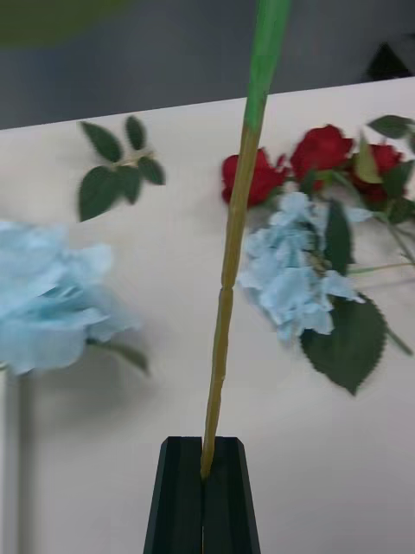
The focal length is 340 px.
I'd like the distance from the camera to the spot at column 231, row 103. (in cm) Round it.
About 54 cm from the camera.

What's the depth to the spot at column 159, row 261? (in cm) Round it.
38 cm from the camera.

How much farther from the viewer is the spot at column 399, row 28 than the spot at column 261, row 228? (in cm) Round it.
Approximately 224 cm.

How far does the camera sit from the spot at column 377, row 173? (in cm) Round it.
That's 44 cm.

